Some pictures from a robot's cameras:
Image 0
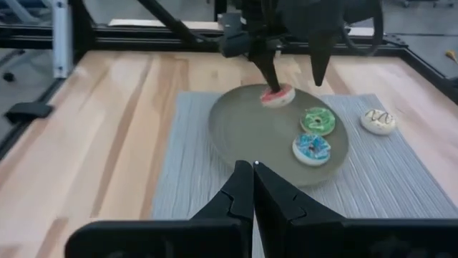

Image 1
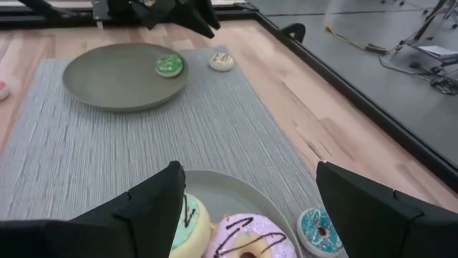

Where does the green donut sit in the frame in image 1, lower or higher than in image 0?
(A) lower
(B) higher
B
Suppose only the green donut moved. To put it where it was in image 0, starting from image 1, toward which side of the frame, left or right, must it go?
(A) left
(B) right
B
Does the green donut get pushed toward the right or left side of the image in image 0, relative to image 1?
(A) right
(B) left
A
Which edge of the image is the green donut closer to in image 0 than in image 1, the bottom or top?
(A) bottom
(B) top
A
